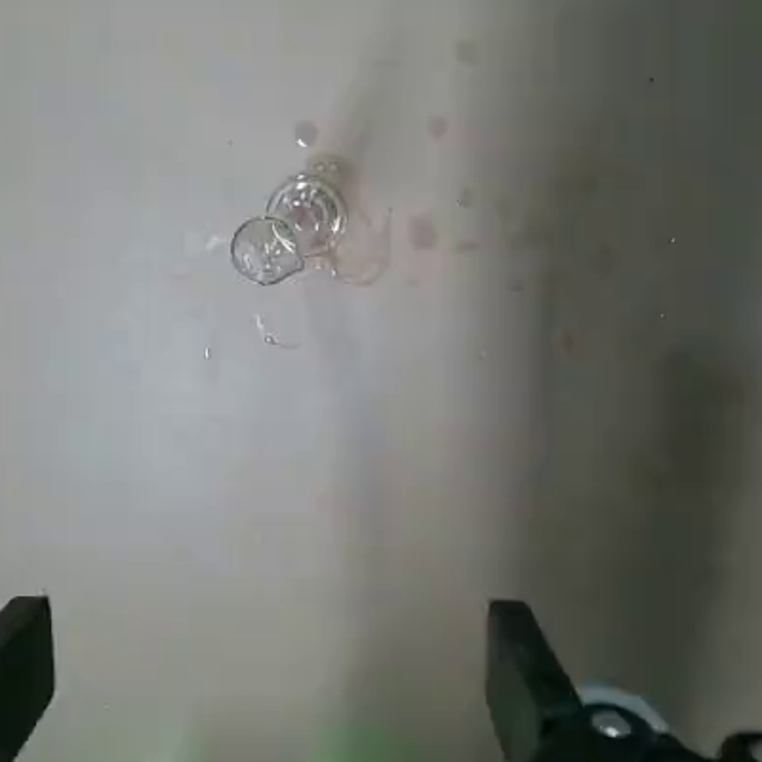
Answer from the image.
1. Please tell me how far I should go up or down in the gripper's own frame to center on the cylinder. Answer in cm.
up 9.9 cm
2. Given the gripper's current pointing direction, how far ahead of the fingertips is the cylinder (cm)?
41.5 cm
